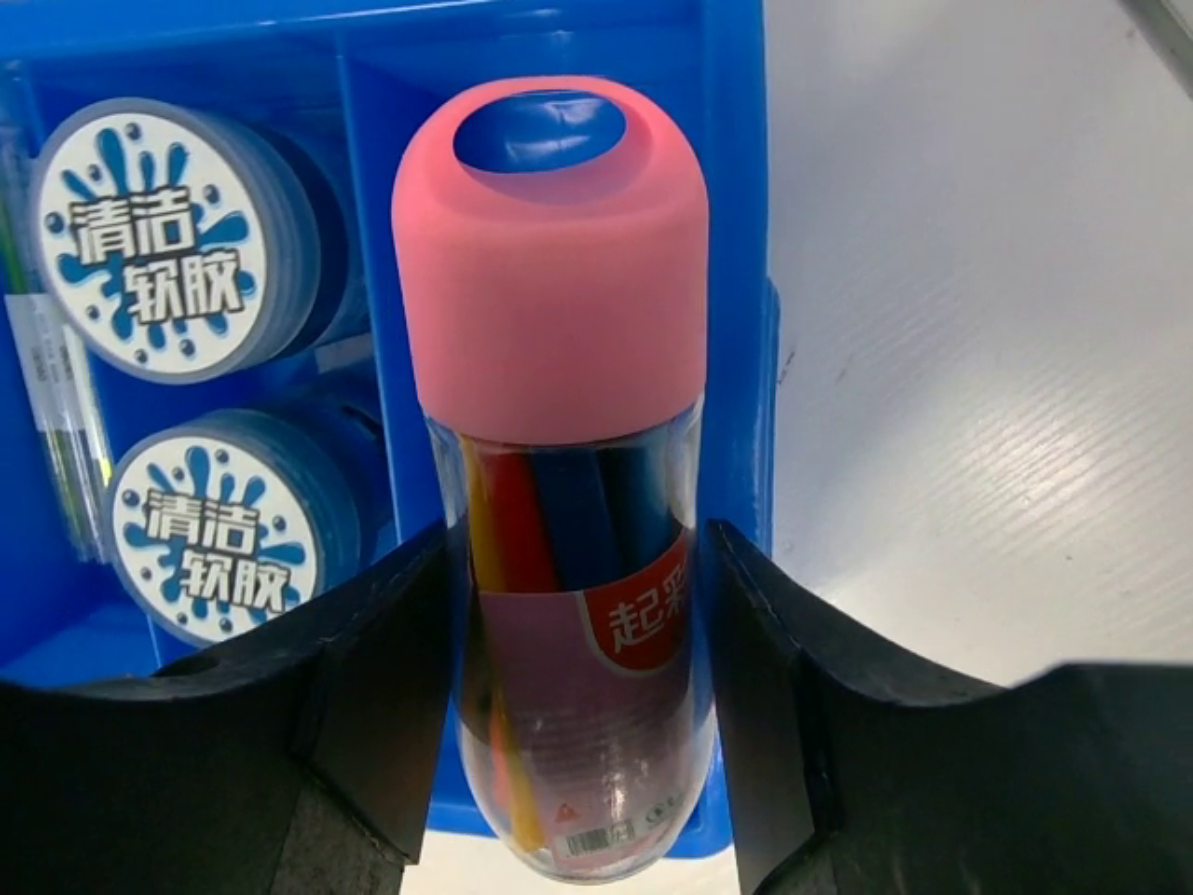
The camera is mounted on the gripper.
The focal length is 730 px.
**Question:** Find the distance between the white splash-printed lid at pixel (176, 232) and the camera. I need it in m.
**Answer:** 0.16

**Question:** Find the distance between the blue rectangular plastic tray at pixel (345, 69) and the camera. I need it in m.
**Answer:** 0.16

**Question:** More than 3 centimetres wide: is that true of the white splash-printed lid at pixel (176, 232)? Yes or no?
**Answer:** yes

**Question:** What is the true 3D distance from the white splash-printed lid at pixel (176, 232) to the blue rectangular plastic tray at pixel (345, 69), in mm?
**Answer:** 53

